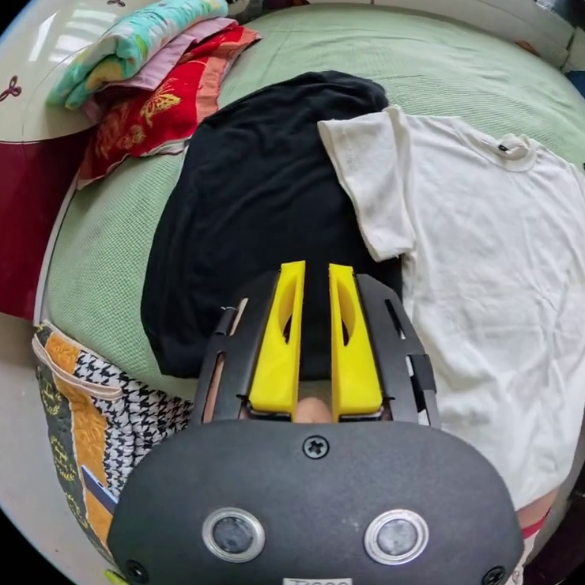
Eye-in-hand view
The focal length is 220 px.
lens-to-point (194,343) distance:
9.2 in
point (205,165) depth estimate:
9.5 in
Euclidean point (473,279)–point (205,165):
14.6 in
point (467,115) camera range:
9.7 in
